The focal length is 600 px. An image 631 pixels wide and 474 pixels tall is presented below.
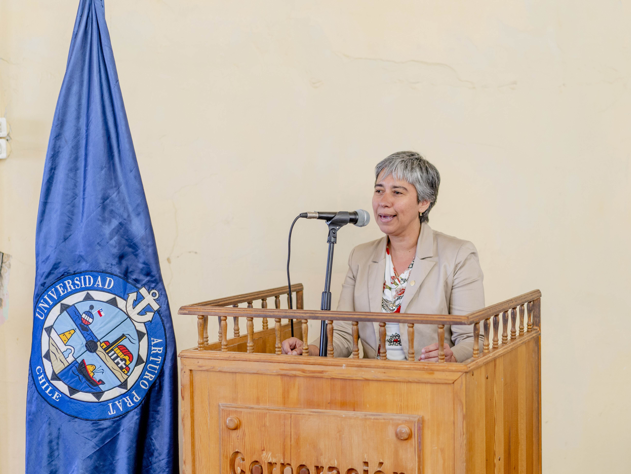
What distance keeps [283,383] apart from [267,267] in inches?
59.4

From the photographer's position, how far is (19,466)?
302 centimetres

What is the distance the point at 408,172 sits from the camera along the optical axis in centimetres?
214

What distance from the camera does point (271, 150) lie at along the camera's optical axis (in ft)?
10.2

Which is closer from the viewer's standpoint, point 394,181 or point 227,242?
point 394,181

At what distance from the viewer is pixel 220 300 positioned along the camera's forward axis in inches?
79.0

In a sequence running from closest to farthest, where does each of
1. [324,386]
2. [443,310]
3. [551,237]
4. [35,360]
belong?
[324,386]
[443,310]
[35,360]
[551,237]

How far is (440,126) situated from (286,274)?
3.54ft

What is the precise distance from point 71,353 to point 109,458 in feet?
1.51

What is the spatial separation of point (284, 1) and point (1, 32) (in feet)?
4.56

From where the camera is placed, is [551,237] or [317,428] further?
[551,237]

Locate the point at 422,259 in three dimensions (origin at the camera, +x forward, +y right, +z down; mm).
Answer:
(2117, 378, 79)

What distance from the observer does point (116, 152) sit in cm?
251

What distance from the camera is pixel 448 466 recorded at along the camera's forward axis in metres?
1.53

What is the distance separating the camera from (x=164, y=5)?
308 cm

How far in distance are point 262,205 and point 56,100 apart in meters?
1.13

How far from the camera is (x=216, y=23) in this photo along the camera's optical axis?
3079 millimetres

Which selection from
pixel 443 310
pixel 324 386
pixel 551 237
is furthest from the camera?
pixel 551 237

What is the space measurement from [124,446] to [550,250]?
2.14m

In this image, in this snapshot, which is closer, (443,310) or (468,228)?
(443,310)

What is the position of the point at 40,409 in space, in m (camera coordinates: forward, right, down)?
(2.50, -1.13, 0.71)

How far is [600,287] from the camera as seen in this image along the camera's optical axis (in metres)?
2.91

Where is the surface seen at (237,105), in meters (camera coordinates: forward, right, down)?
(3.09, -0.40, -0.67)
